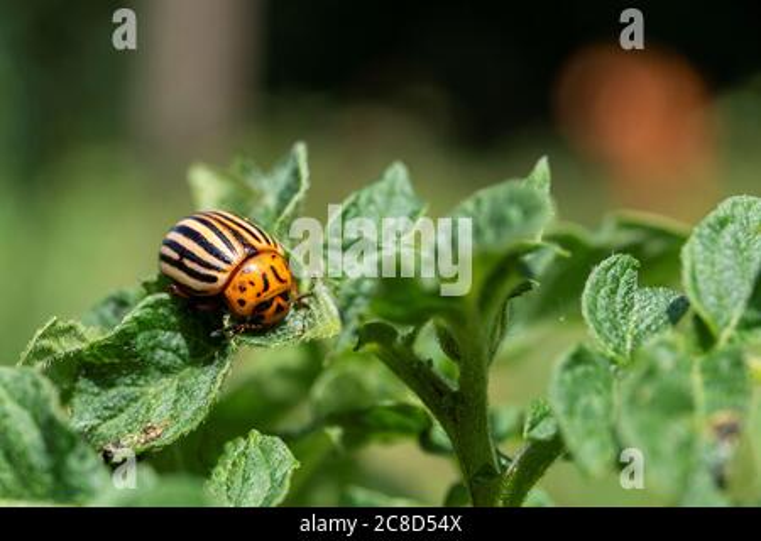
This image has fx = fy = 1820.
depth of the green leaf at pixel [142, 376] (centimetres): 11.5
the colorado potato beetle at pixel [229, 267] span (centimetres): 1.1
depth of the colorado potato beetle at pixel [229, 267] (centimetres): 14.0
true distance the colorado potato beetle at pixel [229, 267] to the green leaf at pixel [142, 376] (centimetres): 2.6
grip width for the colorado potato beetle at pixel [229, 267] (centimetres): 0.7
